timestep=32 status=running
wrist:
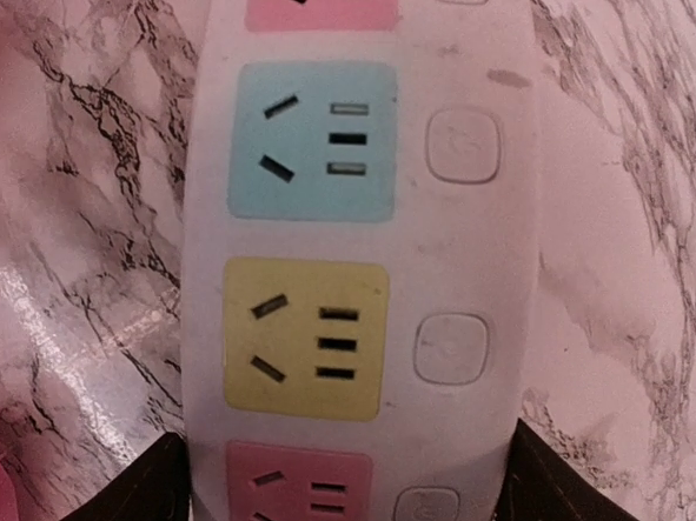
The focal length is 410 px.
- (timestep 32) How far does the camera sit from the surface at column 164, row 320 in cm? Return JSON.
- {"result_cm": 11}
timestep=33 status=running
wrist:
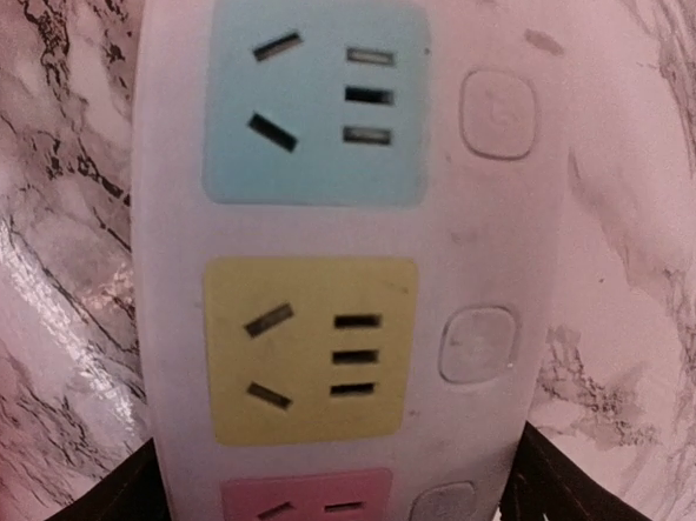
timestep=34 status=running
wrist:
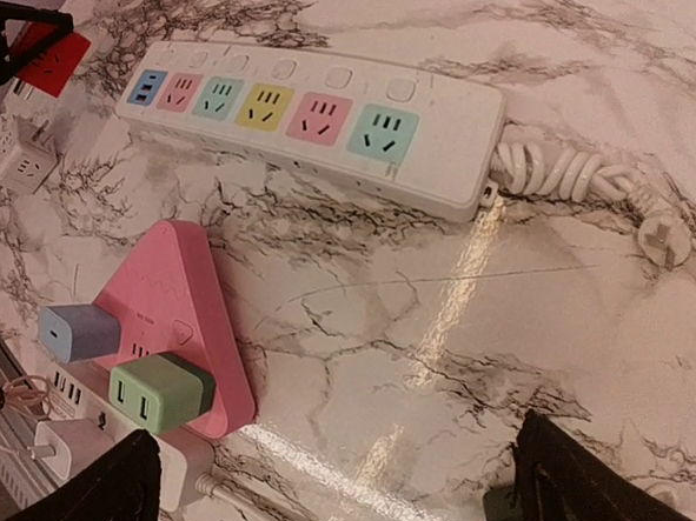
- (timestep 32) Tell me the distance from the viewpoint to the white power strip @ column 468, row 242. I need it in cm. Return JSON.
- {"result_cm": 8}
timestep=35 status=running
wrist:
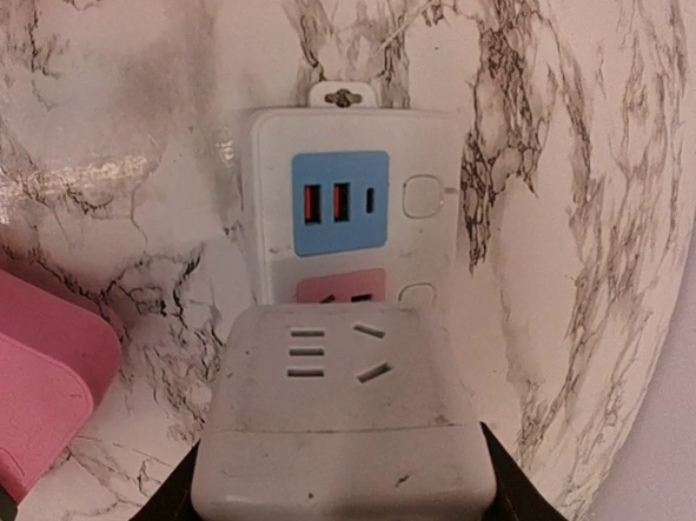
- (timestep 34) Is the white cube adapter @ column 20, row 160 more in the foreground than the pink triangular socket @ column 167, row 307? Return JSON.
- {"result": false}
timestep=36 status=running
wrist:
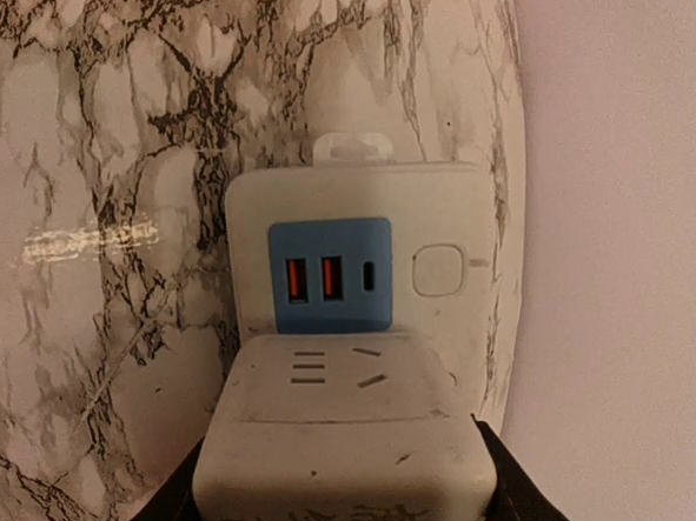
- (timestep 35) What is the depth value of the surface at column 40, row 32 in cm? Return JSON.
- {"result_cm": 10}
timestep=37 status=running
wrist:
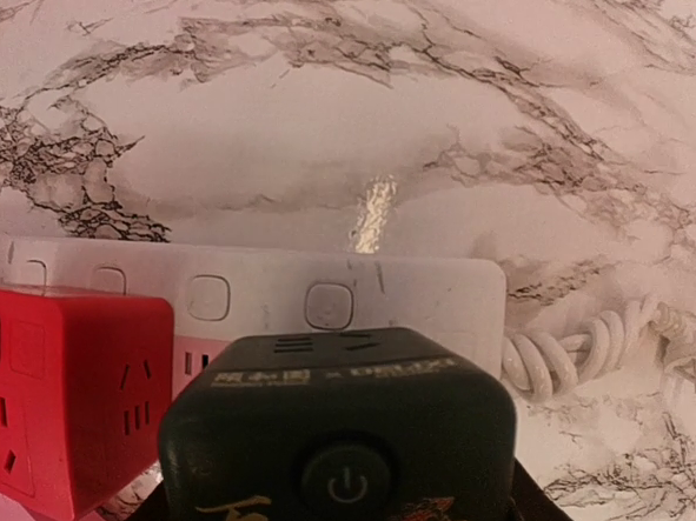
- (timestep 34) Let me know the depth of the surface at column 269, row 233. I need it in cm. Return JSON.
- {"result_cm": 26}
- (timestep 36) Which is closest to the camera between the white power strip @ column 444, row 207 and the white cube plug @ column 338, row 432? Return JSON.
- {"result": "white cube plug"}
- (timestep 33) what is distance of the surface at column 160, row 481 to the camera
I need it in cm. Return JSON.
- {"result_cm": 7}
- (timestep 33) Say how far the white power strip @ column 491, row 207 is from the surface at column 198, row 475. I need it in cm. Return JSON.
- {"result_cm": 7}
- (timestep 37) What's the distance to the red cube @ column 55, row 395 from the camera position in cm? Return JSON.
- {"result_cm": 7}
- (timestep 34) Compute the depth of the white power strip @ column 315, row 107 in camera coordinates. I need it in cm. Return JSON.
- {"result_cm": 24}
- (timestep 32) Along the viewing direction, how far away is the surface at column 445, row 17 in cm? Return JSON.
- {"result_cm": 8}
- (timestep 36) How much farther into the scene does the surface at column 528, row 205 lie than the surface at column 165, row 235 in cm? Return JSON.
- {"result_cm": 25}
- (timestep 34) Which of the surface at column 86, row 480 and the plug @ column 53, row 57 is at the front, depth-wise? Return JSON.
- {"result": "surface at column 86, row 480"}
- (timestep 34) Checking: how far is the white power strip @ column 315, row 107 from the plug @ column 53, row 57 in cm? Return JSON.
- {"result_cm": 25}
